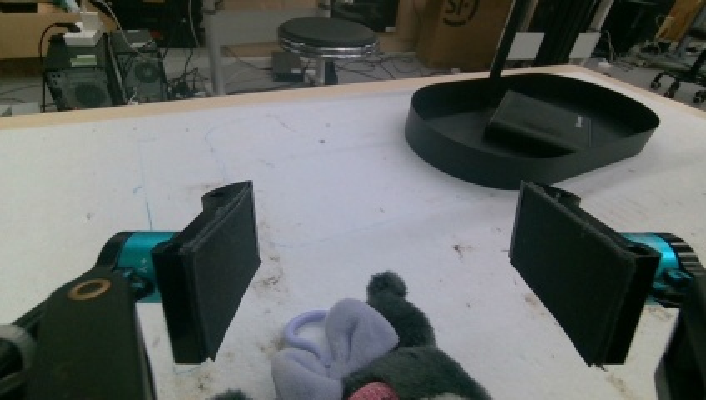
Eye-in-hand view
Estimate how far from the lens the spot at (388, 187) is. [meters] 0.28 meters
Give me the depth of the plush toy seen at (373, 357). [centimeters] 12 centimeters
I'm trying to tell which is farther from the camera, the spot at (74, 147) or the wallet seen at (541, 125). the wallet seen at (541, 125)
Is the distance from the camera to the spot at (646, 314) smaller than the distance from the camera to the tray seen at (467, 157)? yes
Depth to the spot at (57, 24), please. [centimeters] 134 centimeters
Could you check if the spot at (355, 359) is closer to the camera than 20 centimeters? yes
